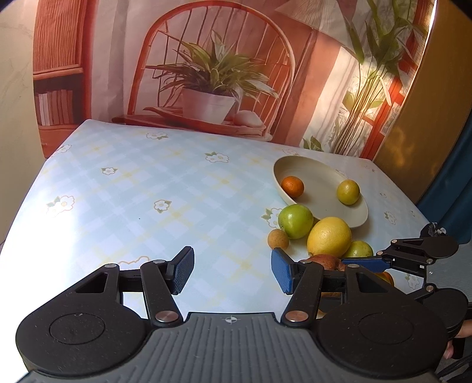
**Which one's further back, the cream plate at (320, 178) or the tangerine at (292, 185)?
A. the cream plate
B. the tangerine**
A.

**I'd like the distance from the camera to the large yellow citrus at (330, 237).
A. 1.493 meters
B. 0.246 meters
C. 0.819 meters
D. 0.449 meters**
B.

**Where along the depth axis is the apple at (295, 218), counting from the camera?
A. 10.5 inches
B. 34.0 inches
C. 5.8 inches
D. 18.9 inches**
A.

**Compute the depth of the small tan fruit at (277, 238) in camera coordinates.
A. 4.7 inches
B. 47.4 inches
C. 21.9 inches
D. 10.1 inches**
D.

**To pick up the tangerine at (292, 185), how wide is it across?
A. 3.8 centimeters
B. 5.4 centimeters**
A.

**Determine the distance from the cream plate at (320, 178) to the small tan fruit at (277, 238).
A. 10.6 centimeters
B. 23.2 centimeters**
B.

